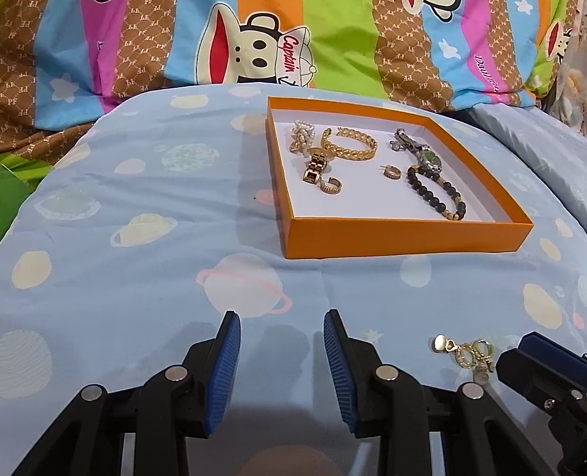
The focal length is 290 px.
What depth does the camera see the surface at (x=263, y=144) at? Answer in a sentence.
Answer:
From the lens, the surface at (x=263, y=144) is about 268 millimeters away.
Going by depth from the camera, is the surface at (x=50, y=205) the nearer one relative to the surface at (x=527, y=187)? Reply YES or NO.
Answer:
YES
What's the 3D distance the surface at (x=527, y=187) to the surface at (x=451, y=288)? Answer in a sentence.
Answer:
The direct distance between the surface at (x=527, y=187) and the surface at (x=451, y=288) works out to 288 millimeters.
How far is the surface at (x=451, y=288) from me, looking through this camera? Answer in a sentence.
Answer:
The z-distance from the camera to the surface at (x=451, y=288) is 169 millimeters.
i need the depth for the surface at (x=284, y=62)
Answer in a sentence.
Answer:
From the lens, the surface at (x=284, y=62) is about 451 millimeters away.
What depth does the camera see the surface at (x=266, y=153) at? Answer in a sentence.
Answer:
The camera is separated from the surface at (x=266, y=153) by 257 millimeters.
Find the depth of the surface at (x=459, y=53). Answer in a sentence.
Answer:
From where the picture was taken, the surface at (x=459, y=53) is about 511 millimeters away.
